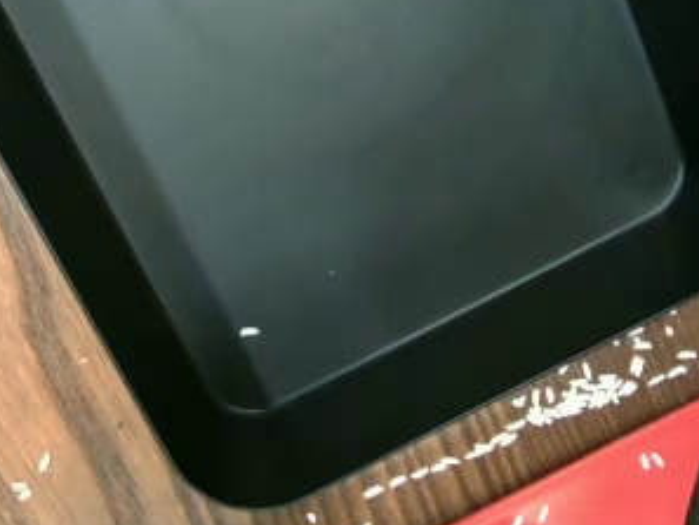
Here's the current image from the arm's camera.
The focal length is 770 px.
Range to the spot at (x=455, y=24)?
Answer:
22.3cm
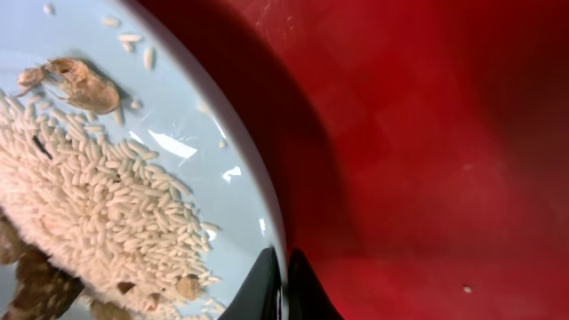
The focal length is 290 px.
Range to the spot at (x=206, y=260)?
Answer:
9.4cm
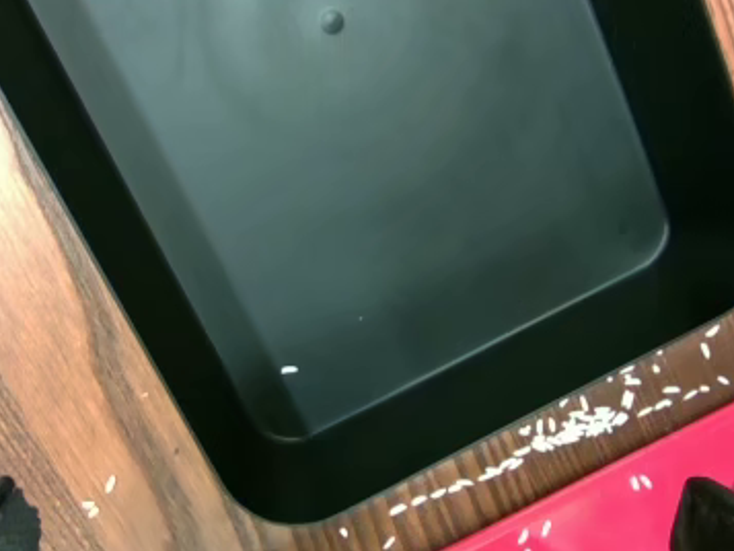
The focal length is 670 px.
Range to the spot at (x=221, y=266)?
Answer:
22.2cm
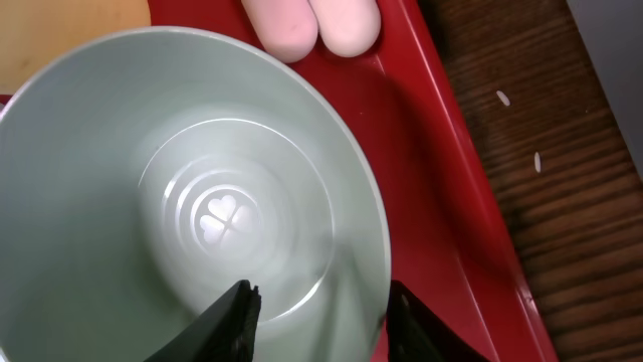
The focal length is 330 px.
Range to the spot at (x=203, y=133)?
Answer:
12.9cm
